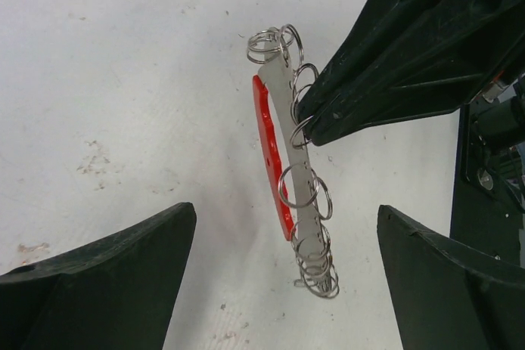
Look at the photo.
Assuming they are the same real size, which would fill more of this camera's frame, the black rail near (476, 162) or the flat silver-grey strip near (301, 165)? Answer: The flat silver-grey strip
Reading this photo left to right like a line of text, which comes first, the black rail near (476, 162) or the flat silver-grey strip near (301, 165)? Answer: The flat silver-grey strip
To grab the black rail near (476, 162) from the side while staying clear of the flat silver-grey strip near (301, 165), approach from its left or right side, camera's view? Answer: Right
